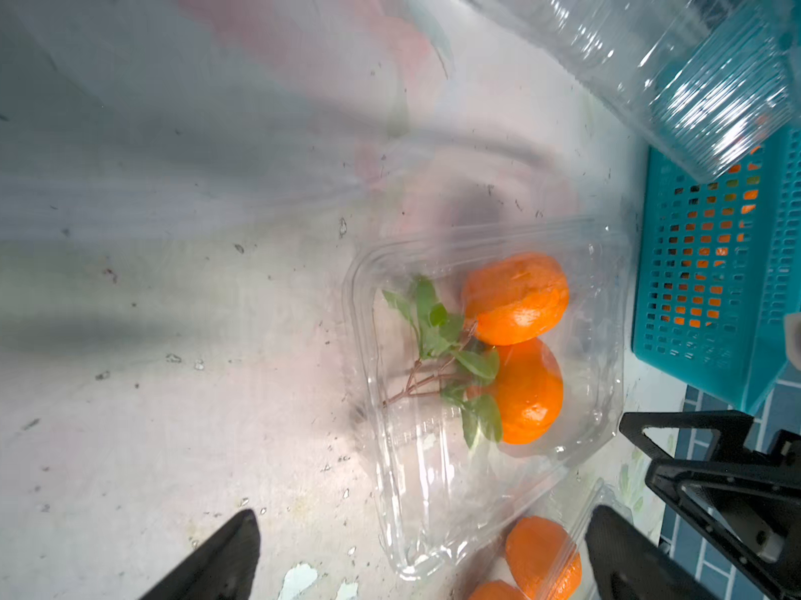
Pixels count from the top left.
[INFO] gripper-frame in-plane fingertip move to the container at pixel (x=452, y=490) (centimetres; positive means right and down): (2.0, 12.3)
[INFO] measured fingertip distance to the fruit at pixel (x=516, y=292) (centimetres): 14.3
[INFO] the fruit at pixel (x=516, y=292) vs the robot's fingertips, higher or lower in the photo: higher
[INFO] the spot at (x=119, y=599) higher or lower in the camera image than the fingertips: lower
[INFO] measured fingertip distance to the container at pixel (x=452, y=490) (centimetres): 16.0
